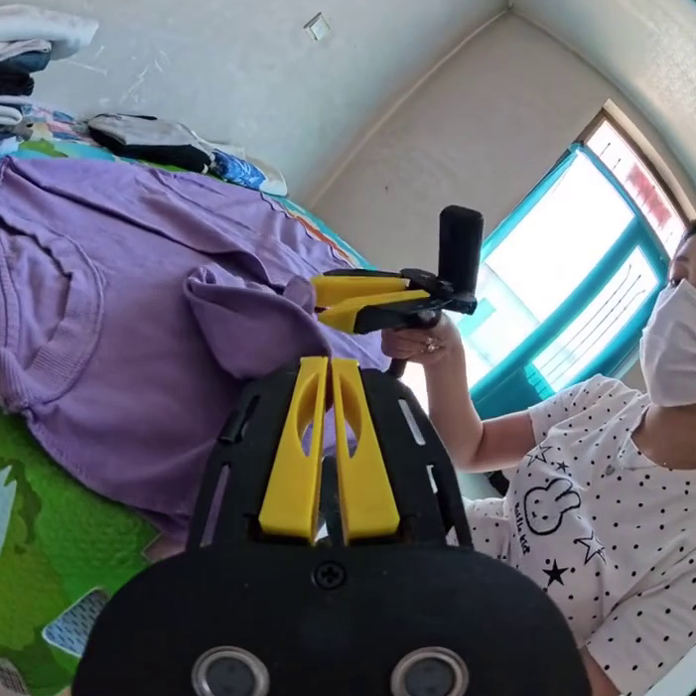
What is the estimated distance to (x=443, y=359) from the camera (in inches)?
12.80

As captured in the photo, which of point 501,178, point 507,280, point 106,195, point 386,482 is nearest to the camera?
point 386,482

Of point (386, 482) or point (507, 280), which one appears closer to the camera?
point (386, 482)

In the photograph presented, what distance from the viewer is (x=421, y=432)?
84mm

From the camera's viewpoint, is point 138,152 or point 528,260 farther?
point 528,260

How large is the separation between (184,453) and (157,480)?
25mm

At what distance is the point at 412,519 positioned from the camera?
60mm

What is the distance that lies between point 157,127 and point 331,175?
150.5cm

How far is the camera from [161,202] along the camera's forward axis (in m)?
0.317

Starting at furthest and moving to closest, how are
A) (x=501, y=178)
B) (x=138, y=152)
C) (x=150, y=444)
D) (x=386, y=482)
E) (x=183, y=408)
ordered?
(x=501, y=178) → (x=138, y=152) → (x=183, y=408) → (x=150, y=444) → (x=386, y=482)

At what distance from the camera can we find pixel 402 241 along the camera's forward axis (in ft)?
5.960

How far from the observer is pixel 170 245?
0.281 meters

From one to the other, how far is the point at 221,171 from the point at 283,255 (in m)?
0.497

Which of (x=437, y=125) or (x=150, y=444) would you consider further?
(x=437, y=125)

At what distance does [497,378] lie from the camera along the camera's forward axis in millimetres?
1984

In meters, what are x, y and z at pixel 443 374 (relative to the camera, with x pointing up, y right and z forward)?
(-0.033, 0.120, 0.338)

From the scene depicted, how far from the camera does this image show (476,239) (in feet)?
0.807

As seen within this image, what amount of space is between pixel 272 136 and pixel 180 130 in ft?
2.279

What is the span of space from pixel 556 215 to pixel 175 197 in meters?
2.307

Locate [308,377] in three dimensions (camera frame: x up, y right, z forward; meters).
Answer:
(-0.011, -0.015, 0.107)

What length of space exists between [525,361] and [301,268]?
203.8cm

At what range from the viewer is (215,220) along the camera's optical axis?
41.1cm

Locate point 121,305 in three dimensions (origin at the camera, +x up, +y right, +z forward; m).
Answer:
(0.035, -0.179, 0.176)
